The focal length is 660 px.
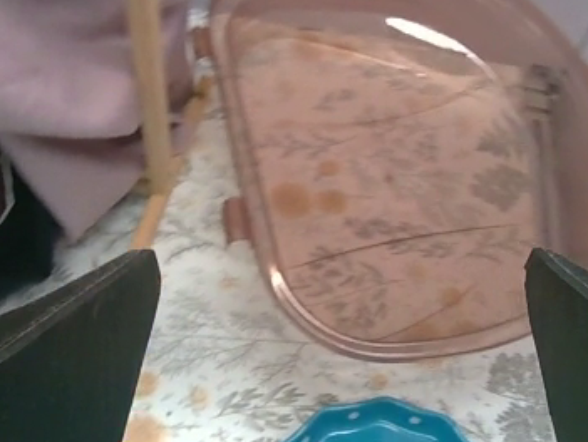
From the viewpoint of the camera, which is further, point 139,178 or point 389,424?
point 139,178

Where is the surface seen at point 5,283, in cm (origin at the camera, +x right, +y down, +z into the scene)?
(-22.3, 4.8, 53.1)

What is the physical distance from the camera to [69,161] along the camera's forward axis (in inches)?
18.95

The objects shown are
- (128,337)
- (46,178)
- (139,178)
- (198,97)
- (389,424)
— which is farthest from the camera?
(198,97)

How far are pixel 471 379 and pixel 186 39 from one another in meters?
0.37

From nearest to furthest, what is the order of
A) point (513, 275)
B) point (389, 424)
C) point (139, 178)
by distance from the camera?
point (389, 424) → point (139, 178) → point (513, 275)

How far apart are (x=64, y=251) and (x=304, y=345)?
21.9 cm

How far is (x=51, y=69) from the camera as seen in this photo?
391 millimetres

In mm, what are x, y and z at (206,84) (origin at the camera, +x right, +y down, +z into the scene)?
(-89, -141, 680)

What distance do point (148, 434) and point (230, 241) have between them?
0.564ft

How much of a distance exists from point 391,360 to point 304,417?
88mm

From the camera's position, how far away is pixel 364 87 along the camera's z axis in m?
0.71

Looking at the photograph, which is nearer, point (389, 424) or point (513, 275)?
point (389, 424)

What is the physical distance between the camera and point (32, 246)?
527 mm

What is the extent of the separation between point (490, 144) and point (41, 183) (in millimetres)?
445

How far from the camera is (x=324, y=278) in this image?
591mm

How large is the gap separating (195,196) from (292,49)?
21.8 centimetres

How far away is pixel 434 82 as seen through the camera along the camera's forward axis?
0.72 m

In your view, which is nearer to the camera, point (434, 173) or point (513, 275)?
point (513, 275)

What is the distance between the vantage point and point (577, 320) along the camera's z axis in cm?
11.4

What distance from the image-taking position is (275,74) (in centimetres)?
70.5

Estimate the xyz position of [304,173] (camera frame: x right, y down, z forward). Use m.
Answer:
(0.010, -0.047, 0.645)

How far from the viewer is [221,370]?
542 millimetres
